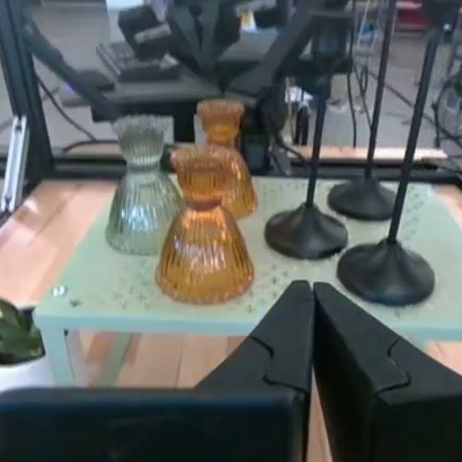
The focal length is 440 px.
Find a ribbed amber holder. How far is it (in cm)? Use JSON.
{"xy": [205, 271], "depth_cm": 28.3}
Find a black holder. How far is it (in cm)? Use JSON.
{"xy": [385, 274], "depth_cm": 29.5}
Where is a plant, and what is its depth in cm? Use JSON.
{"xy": [15, 343], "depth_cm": 32.4}
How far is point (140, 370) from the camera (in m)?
0.405
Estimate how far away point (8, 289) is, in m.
0.494
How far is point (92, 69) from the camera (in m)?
1.016
